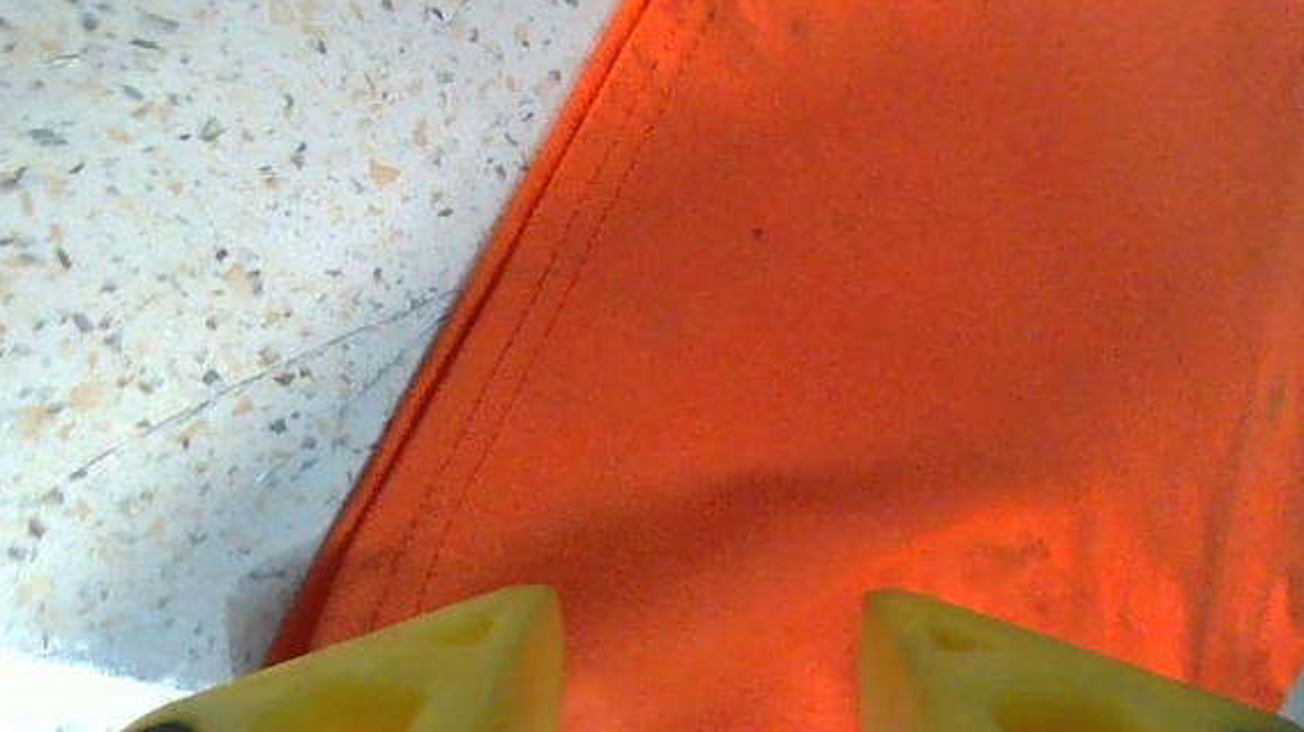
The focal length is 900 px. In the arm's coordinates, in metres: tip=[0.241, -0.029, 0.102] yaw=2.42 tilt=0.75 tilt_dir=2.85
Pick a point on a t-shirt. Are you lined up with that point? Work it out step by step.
T-shirt: at (927, 265)
Going straight down, the gripper lands at: (381, 423)
Error right in the picture ≈ 0.157 m
Error up in the picture ≈ 0.015 m
Picture right, in the arm's axes = (cos(yaw), sin(yaw)) = (cos(2.42), sin(2.42)) = (-0.751, 0.661)
Picture up, in the arm's axes = (-sin(yaw), cos(yaw)) = (-0.661, -0.751)
Move = error right × picture right + error up × picture up = 0.157 × (-0.751, 0.661) + 0.015 × (-0.661, -0.751) = (-0.128, 0.093) m
New position = tip + move = (0.241, -0.029) + (-0.128, 0.093) = (0.113, 0.064) m
Length of the move = √((-0.128)² + 0.093²) = 0.158 m
Lined up (within 0.02 m)? 0.158 ≥ 0.02, so no
